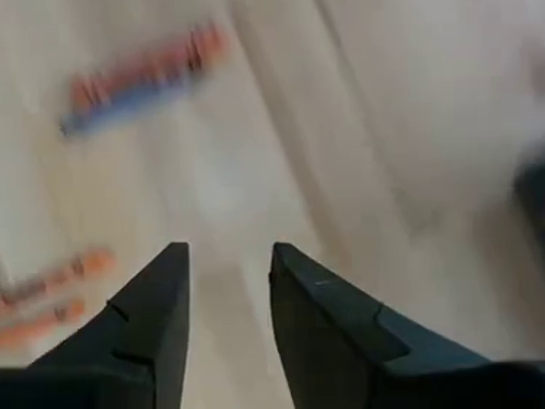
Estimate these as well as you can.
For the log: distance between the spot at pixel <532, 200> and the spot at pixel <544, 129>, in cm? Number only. 4.2
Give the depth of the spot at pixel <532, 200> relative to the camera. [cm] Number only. 22.9
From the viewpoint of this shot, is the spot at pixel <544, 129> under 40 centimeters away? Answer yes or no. Yes
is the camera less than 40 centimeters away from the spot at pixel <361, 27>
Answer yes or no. Yes
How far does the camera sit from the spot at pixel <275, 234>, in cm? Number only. 25.4
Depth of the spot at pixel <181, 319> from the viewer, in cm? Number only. 8.0
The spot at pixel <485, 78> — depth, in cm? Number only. 24.8
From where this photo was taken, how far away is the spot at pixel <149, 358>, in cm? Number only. 5.8
